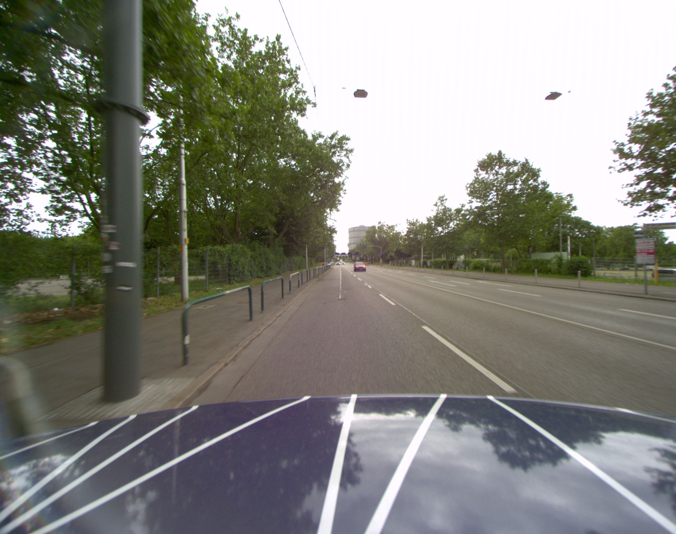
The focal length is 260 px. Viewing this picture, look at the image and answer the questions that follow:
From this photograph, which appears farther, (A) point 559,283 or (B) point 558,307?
(A) point 559,283

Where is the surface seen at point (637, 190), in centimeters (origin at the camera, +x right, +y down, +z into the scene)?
(1404, -358, 1144)

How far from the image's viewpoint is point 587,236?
3680 cm

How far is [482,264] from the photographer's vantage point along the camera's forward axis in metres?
30.9

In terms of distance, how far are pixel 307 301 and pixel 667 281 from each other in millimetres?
19488

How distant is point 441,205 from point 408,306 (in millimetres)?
33729

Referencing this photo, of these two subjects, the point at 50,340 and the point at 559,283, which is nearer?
the point at 50,340

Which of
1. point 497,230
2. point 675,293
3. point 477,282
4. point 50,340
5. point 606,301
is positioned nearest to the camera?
point 50,340

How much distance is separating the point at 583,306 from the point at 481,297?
3.30 m

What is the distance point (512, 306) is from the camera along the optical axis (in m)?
8.94

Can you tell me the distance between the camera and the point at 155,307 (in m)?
10.3

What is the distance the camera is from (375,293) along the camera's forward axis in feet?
43.6

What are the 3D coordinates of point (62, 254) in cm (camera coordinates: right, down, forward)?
(-868, -40, 895)

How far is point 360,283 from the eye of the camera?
62.8 ft

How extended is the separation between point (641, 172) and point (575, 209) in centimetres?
3919

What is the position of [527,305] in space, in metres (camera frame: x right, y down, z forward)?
(6.80, 1.38, 9.08)

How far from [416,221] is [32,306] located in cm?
5059

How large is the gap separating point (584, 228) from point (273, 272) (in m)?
44.3

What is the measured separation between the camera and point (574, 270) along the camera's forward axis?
725 inches

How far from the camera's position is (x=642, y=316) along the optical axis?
714 centimetres

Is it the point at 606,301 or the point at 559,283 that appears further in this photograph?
the point at 559,283

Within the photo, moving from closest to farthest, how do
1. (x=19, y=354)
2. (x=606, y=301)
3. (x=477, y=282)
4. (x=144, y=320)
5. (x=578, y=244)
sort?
(x=19, y=354), (x=144, y=320), (x=606, y=301), (x=477, y=282), (x=578, y=244)

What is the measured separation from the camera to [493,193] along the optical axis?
24257 mm
